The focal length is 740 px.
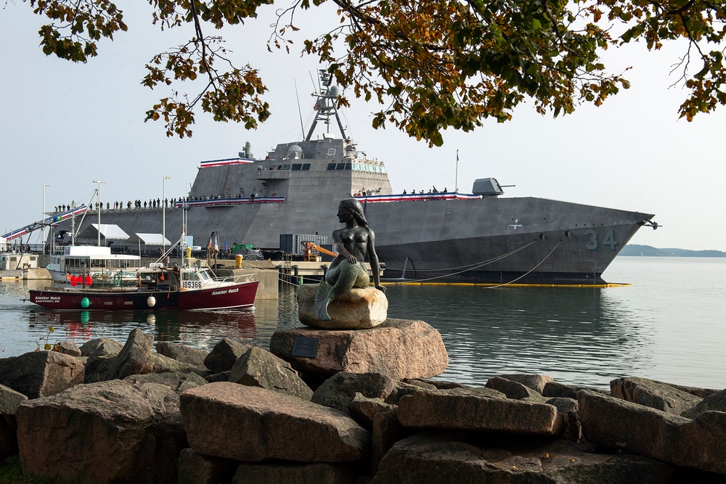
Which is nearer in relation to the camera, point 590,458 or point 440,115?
point 590,458

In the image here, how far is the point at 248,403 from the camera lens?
5.90 metres

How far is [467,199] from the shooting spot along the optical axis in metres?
43.6

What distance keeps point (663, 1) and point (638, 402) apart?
3.81m

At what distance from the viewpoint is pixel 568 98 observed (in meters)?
7.96

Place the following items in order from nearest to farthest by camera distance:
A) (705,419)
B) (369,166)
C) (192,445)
(705,419) < (192,445) < (369,166)

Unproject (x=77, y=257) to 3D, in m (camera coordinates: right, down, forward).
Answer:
(-12.62, 0.67, 32.62)

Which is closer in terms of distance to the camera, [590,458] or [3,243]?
[590,458]

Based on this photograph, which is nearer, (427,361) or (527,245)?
(427,361)

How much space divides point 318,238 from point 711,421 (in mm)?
45525

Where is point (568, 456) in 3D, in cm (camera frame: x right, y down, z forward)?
(148, 154, 530)

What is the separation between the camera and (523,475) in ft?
16.5

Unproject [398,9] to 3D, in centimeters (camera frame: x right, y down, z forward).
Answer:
(41, -266, 845)

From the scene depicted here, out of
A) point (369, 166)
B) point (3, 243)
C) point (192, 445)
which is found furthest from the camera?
point (3, 243)

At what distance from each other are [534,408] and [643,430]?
0.79 meters

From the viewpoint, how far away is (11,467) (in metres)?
6.47

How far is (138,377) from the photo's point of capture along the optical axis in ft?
24.0

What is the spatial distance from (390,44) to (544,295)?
2900 cm

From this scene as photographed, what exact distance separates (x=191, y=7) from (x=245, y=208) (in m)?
45.8

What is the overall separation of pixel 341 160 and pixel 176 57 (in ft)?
138

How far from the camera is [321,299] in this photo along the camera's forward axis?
8.45 meters

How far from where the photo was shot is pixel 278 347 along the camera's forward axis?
323 inches

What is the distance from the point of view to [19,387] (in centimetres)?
759
